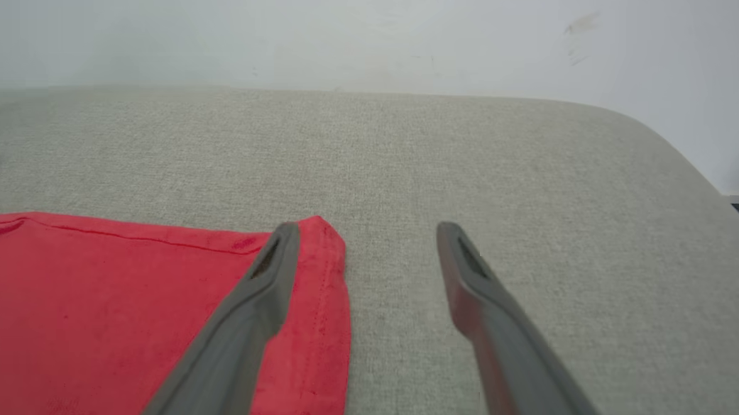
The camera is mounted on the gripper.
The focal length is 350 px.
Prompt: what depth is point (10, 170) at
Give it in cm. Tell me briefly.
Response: From the lens, point (10, 170) is about 24.2 centimetres away.

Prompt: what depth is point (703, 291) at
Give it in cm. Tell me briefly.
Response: From the lens, point (703, 291) is about 18.9 centimetres away.

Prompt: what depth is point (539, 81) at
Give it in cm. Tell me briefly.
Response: From the lens, point (539, 81) is about 53.2 centimetres away.

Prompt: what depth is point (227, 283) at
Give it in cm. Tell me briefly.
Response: From the lens, point (227, 283) is about 17.4 centimetres away.

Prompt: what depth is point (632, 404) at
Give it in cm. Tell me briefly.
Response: From the lens, point (632, 404) is about 14.6 centimetres away.

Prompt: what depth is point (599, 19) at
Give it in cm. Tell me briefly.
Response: From the lens, point (599, 19) is about 47.0 centimetres away.

